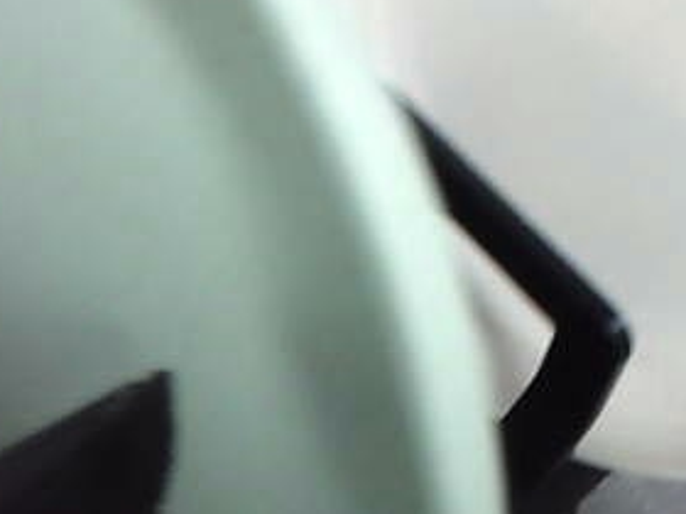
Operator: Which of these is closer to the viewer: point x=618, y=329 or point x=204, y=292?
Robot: Point x=204, y=292.
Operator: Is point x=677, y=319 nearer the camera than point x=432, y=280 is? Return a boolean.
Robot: False
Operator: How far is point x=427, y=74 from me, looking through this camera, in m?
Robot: 0.270 m.
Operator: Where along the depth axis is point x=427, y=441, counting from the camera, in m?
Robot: 0.128 m.
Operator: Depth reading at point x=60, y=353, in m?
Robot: 0.181 m.
